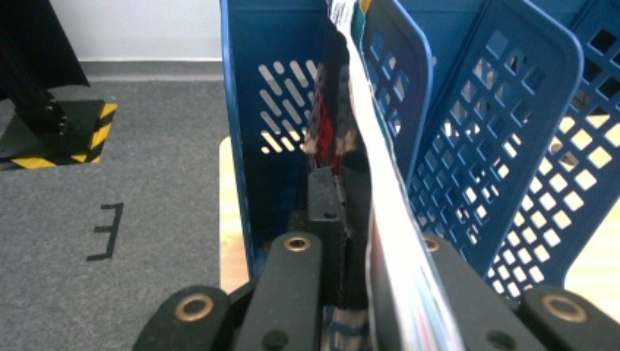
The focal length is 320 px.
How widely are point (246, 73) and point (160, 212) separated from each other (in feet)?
3.278

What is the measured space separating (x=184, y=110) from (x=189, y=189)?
43.4 centimetres

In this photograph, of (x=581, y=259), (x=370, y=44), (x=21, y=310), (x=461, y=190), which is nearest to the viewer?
(x=370, y=44)

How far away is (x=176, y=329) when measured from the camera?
5.4 centimetres

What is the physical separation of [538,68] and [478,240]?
0.407 ft

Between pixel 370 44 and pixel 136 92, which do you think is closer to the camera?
pixel 370 44

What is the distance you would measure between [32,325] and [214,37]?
4.048 ft

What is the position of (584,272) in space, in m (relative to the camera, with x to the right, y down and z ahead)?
(0.333, 0.119, 0.381)

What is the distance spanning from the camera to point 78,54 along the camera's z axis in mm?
1410

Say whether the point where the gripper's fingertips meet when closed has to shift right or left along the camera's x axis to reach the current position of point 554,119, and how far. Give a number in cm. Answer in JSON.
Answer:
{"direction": "right", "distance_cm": 11.8}

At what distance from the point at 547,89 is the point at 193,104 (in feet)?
4.707

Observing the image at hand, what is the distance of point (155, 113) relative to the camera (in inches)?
53.57

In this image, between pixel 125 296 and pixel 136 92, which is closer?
pixel 125 296

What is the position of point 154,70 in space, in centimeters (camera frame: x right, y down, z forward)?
(-73.5, -49.3, 149.4)

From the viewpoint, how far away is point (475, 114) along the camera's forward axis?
0.222 m

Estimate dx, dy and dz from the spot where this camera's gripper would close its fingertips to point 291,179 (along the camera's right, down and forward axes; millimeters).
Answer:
(-27, -3, 189)

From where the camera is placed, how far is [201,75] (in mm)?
1547

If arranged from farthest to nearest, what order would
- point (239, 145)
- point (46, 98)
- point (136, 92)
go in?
1. point (136, 92)
2. point (46, 98)
3. point (239, 145)

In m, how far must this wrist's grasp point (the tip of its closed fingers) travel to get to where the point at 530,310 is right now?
0.065

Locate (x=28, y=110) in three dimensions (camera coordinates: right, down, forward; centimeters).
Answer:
(-99.7, -22.9, 111.5)

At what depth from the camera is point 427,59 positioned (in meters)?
0.132

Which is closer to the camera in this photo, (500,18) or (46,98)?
(500,18)

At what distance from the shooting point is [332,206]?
88 mm

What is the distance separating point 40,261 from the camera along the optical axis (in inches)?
36.74

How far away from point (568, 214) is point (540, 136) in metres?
0.118

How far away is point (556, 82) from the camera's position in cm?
16.3

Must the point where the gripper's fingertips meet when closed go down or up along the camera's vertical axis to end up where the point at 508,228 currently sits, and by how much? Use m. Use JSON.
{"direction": "down", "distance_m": 0.029}
